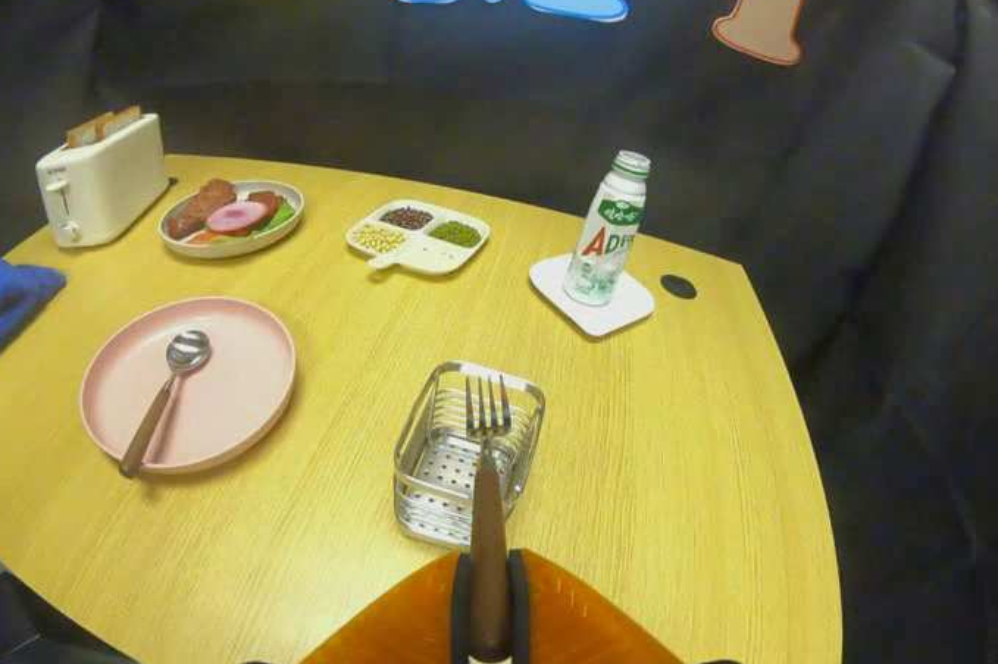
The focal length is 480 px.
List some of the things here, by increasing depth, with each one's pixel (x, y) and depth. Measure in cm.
- metal wire basket: [437, 460]; 36.6 cm
- pink plate: [221, 409]; 37.3 cm
- spoon with brown handle: [188, 350]; 39.4 cm
- white bottle: [601, 250]; 51.4 cm
- white plate of food: [222, 219]; 55.5 cm
- white divided dish: [421, 253]; 58.8 cm
- white divided dish: [631, 301]; 58.8 cm

